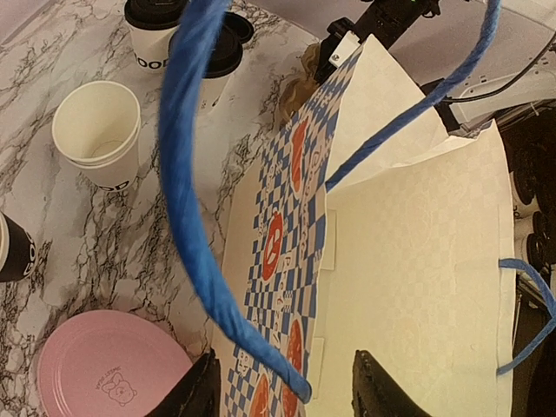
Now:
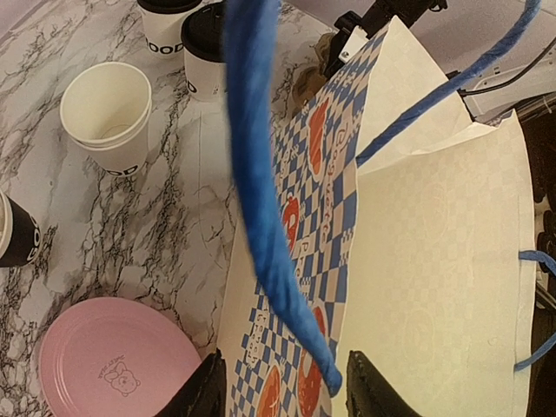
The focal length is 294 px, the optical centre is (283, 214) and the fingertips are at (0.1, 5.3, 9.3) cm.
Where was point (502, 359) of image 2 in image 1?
[485, 364]
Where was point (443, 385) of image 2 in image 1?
[430, 388]
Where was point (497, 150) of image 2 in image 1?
[477, 160]
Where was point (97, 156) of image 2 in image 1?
[89, 173]
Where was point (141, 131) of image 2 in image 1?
[131, 148]
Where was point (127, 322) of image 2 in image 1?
[122, 334]
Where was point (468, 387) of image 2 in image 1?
[454, 390]
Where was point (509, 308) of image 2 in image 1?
[490, 315]
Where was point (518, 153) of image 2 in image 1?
[497, 162]
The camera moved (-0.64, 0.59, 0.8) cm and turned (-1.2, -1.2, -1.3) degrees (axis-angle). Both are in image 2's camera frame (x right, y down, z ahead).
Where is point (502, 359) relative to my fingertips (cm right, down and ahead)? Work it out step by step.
In image 1: (485, 364)
Lens distortion: too large to triangulate
Depth ~ 13.9 cm
Right of the camera ~ 14.4 cm
Down from the camera ~ 9.5 cm
Offset = (right, down, depth) - fingertips = (14.4, 9.5, 13.9) - (0.1, 5.3, 9.3) = (14.3, 4.2, 4.6) cm
Between the fingers? no
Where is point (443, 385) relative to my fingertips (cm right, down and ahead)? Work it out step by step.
In image 1: (430, 388)
Lens distortion: too large to triangulate
Depth ~ 17.4 cm
Right of the camera ~ 12.2 cm
Down from the camera ~ 13.0 cm
Offset = (right, down, depth) - fingertips = (12.2, 13.0, 17.4) - (0.1, 5.3, 9.3) = (12.1, 7.7, 8.1) cm
Between the fingers? no
